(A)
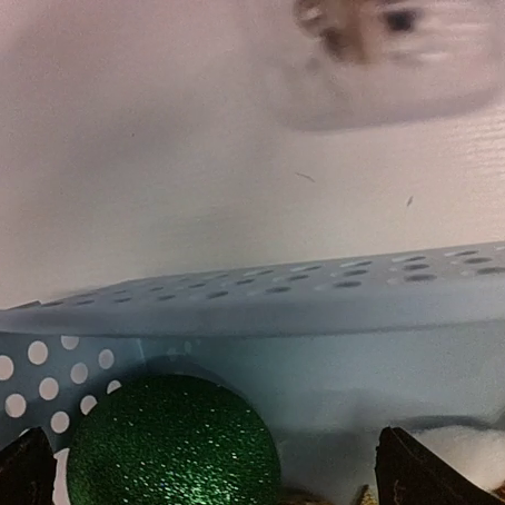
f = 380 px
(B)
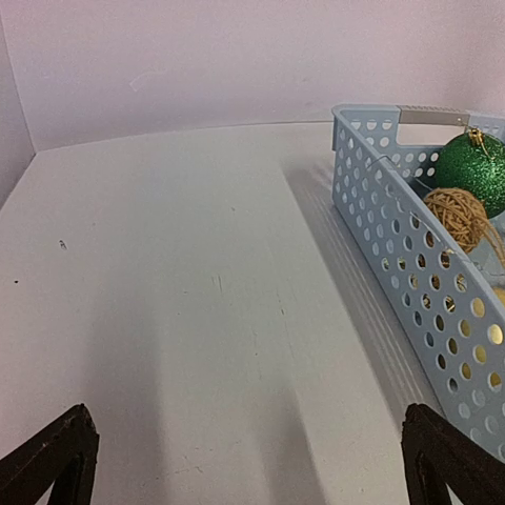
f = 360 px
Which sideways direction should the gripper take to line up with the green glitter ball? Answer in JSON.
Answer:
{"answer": "right"}
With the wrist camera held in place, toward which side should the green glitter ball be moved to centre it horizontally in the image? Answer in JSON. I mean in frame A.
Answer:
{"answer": "right"}
